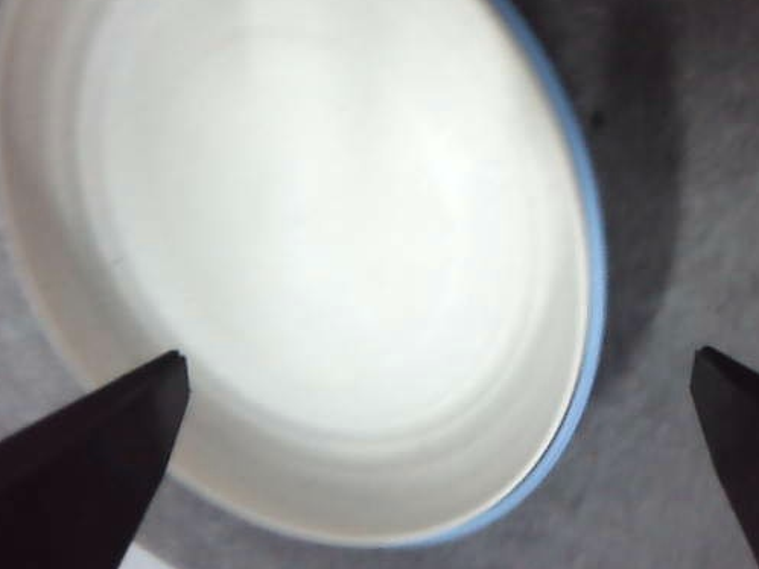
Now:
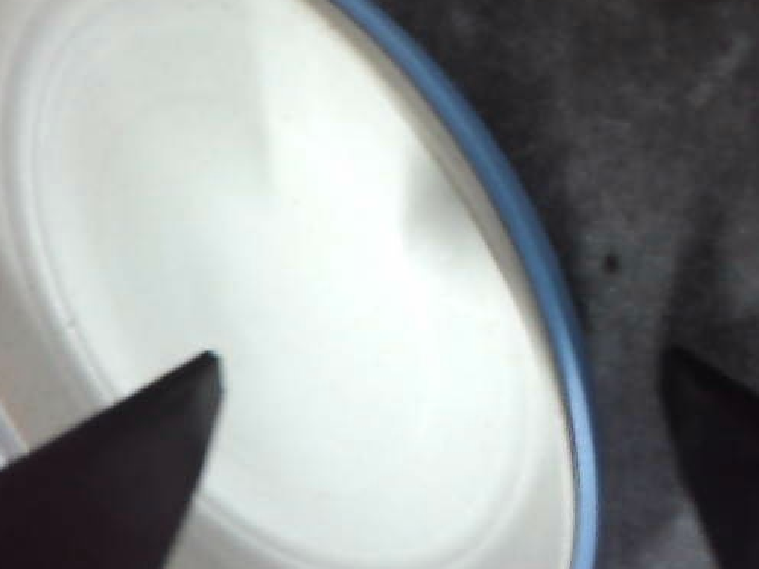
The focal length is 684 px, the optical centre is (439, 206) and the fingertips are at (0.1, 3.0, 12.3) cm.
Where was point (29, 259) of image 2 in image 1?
[83, 202]
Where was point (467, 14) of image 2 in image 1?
out of view
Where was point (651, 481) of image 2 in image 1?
[634, 293]
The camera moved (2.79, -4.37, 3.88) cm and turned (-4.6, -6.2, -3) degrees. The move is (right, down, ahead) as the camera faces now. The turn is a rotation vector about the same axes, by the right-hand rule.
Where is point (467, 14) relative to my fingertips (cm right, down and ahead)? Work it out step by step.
In image 1: out of view, so can't triangulate
Estimated depth ~ 12.8 cm
Right of the camera = (x - centre x) * depth / focal length = (467 - 439) * 12.8 / 684 = 0.5 cm
Down from the camera = (y - centre y) * depth / focal length = (14 - 206) * 12.8 / 684 = -3.6 cm
From the fingertips = (right, down, depth) - fingertips = (0.5, -3.6, 12.8) - (0.1, 3.0, 12.3) = (0.4, -6.6, 0.5) cm
Between the fingers? no
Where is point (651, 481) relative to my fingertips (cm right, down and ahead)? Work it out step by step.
In image 1: (634, 293)
Lens distortion: small
Without the rotation = (634, 293) rotated by (4.6, 6.2, 3) degrees = (711, 252)
Disparity in y = 252 - 481 = -229 px
Pixels from centre = 252 - 206 = 46 px
Depth = (focal length * move down - pixels from centre * move ahead) / disparity = (684 * (-4.37) - 46 * 3.88) / (-229) = (-2989.08 - 178.48) / (-229) = -3167.56 / (-229) = 13.8 cm
Right of the camera = (x - centre x) * depth / focal length = (651 - 439) * 13.8 / 684 = 4.3 cm
Down from the camera = (y - centre y) * depth / focal length = (481 - 206) * 13.8 / 684 = 5.5 cm
From the fingertips = (right, down, depth) - fingertips = (4.3, 5.5, 13.8) - (0.1, 3.0, 12.3) = (4.2, 2.5, 1.5) cm
Between the fingers? no
